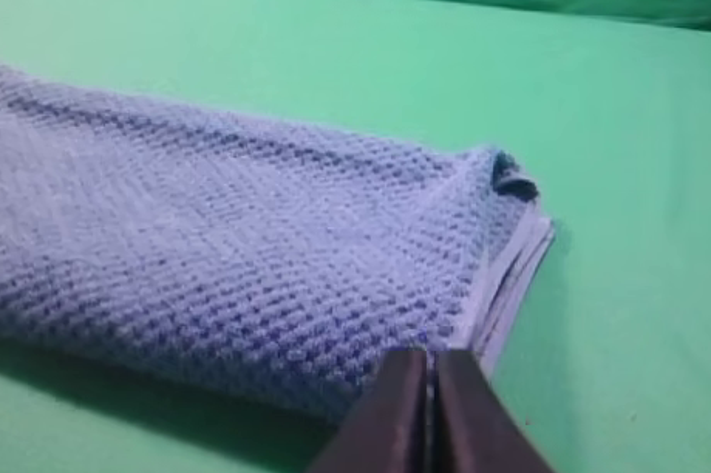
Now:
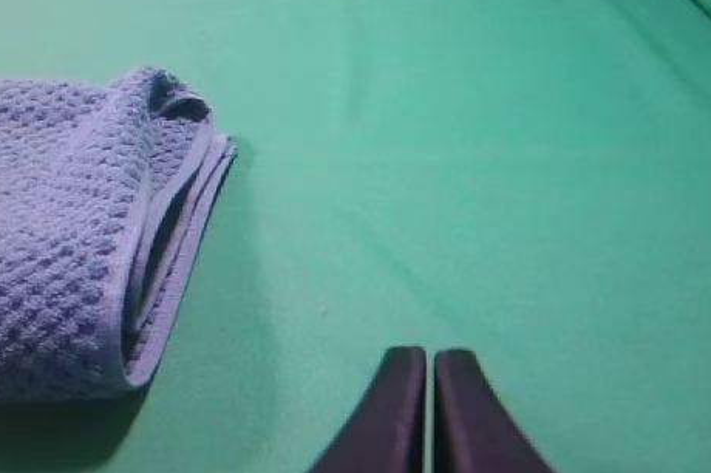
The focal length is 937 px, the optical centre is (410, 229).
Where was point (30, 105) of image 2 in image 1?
[389, 163]
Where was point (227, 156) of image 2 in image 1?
[548, 239]
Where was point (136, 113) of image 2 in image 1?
[483, 188]
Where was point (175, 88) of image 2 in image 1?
[510, 168]
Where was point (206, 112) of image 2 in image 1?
[535, 194]
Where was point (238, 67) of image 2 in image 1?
[565, 154]
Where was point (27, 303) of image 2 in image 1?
[383, 342]
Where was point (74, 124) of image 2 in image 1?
[423, 186]
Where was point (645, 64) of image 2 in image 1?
out of view
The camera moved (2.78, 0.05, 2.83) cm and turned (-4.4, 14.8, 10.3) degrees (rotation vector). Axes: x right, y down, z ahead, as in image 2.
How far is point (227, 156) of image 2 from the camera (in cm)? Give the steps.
Same point in image 1: (548, 239)
Lens distortion: small
Without the rotation = (548, 239) rotated by (4.4, -14.8, -10.3) degrees = (299, 164)
Shift in x = 299 − 227 = 72 px
Pixels from centre = 299 − 410 = -111 px
Depth = (focal length × move right − pixels from centre × move ahead) ÷ shift = (937 × 2.78 − (-111) × 2.83) ÷ 72 = (2604.86 − (-314.13)) ÷ 72 = 2918.99 ÷ 72 = 40.5 cm
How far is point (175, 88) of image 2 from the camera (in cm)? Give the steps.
Same point in image 1: (510, 168)
Lens distortion: small
Without the rotation = (510, 168) rotated by (4.4, -14.8, -10.3) degrees = (248, 99)
Shift in x = 248 − 175 = 73 px
Pixels from centre = 248 − 410 = -162 px
Depth = (focal length × move right − pixels from centre × move ahead) ÷ shift = (937 × 2.78 − (-162) × 2.83) ÷ 73 = (2604.86 − (-458.46)) ÷ 73 = 3063.32 ÷ 73 = 42.0 cm
